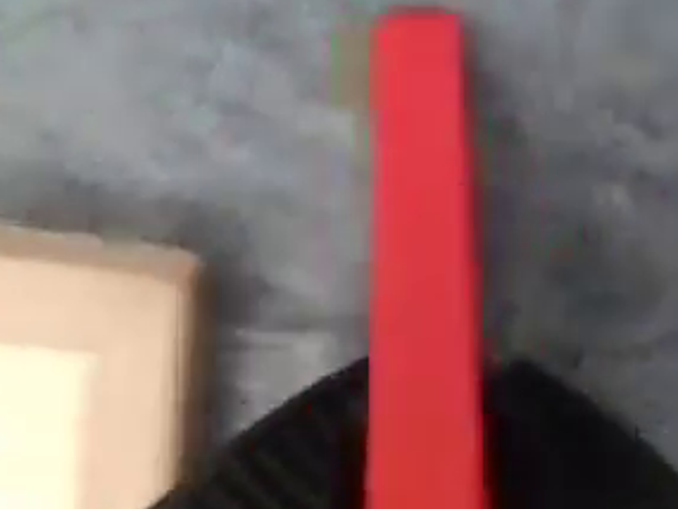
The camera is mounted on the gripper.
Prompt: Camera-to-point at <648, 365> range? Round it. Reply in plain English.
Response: The camera is separated from the point at <648, 365> by 12 cm.

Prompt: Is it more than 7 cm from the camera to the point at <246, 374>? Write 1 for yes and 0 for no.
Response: 1

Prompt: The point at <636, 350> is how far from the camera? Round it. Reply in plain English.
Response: Along the camera's viewing axis, the point at <636, 350> is 12 cm out.

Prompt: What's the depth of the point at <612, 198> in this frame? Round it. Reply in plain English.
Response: In this image, the depth of the point at <612, 198> is roughly 12 cm.

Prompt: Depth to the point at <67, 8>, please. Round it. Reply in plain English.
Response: The point at <67, 8> sits 12 cm from the camera.

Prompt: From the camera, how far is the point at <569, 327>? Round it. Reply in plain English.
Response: The point at <569, 327> appears at a camera distance of 12 cm.

